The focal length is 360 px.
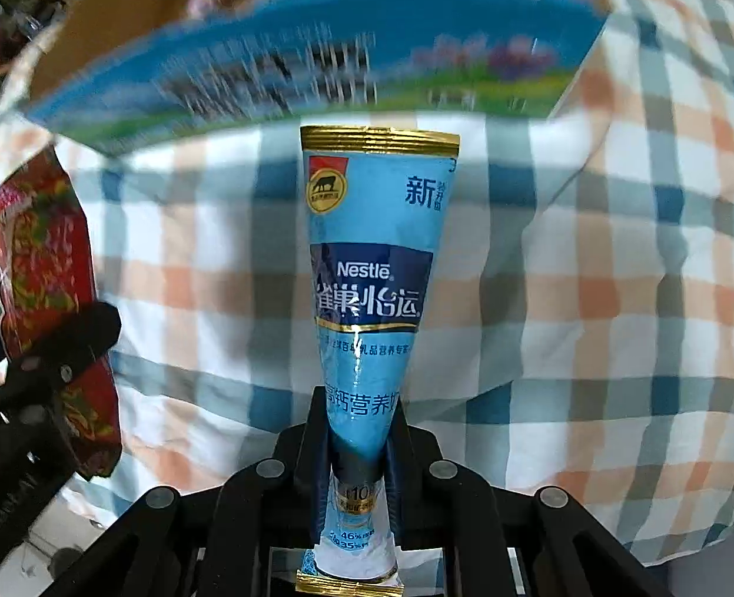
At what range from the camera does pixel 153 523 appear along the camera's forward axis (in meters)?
0.055

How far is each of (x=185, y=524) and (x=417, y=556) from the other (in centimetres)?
19.2

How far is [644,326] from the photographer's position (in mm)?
182

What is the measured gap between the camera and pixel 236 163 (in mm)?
206

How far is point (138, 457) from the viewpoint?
0.691 ft

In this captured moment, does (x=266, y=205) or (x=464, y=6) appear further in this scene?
(x=266, y=205)

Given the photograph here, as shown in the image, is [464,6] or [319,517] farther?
[464,6]

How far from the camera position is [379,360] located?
0.079 meters

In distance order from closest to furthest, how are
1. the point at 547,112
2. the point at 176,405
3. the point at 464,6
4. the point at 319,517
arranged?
the point at 319,517
the point at 464,6
the point at 547,112
the point at 176,405

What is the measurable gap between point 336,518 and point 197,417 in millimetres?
144

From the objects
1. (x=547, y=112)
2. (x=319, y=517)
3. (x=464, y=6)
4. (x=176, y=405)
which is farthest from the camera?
(x=176, y=405)

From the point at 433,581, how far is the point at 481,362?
6.38 inches

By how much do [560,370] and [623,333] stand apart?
0.051 metres

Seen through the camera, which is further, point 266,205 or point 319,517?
point 266,205

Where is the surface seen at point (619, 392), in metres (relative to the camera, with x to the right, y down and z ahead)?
(0.161, 0.059, 0.184)

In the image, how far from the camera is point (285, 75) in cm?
15.8

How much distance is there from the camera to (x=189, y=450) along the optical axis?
20.4 cm

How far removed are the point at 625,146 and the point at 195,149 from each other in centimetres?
28.8

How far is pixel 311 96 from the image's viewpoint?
0.181 m

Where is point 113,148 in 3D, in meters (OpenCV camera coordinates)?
(-0.190, -0.115, 0.207)

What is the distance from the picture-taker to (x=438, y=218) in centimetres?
7.8

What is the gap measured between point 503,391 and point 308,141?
0.563 ft

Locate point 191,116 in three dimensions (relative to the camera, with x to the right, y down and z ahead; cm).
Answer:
(-10.9, -11.5, 18.8)
